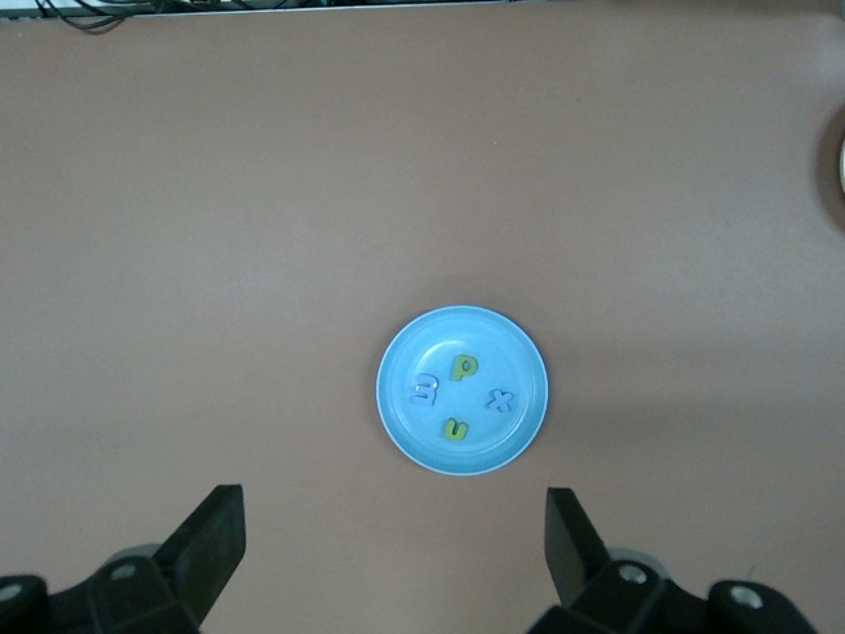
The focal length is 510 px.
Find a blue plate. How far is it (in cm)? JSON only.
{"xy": [462, 386], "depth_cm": 61.8}
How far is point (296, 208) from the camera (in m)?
0.626
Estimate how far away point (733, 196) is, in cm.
60.1
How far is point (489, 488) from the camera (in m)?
0.625
